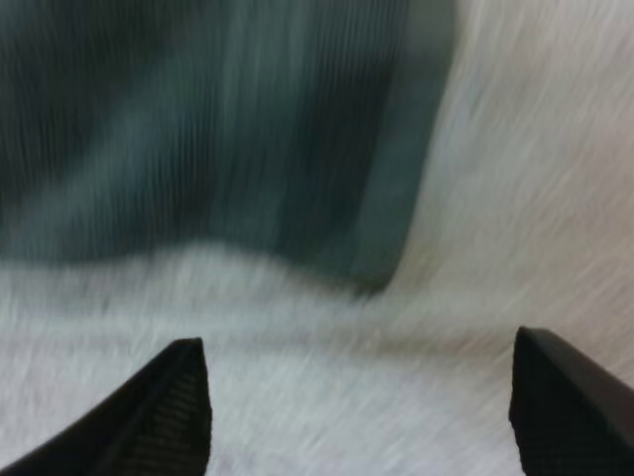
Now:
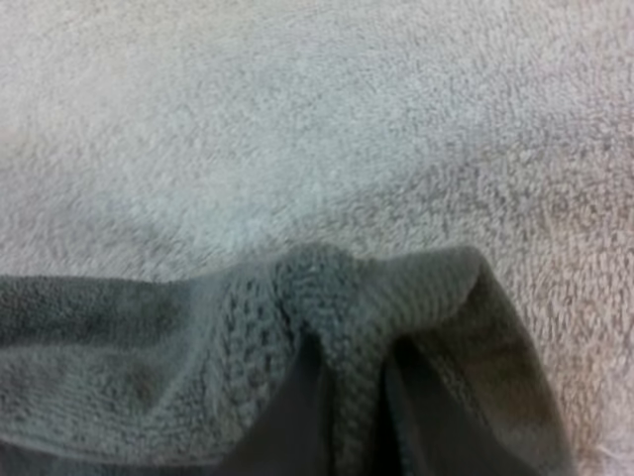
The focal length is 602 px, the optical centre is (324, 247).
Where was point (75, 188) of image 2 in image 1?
out of view
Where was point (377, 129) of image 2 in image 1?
out of view
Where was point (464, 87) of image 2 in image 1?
out of view
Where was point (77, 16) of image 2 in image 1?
out of view
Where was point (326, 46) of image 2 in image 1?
out of view
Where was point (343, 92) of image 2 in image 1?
out of view
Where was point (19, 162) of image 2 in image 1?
out of view
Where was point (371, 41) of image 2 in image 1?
out of view
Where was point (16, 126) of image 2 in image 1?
out of view
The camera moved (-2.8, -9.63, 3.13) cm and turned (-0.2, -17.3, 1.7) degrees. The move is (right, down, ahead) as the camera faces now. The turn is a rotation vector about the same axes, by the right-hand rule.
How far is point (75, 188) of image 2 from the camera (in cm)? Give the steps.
In image 1: out of view, so can't triangulate
Depth: about 27.9 cm
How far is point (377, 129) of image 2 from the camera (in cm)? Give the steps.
In image 1: out of view, so can't triangulate
Depth: about 20.5 cm
